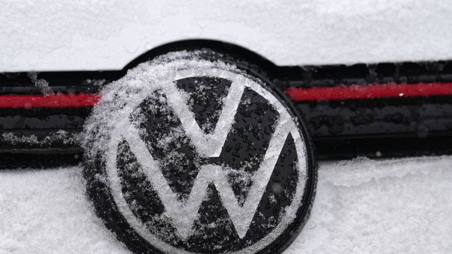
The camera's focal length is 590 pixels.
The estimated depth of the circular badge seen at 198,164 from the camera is 33 centimeters.
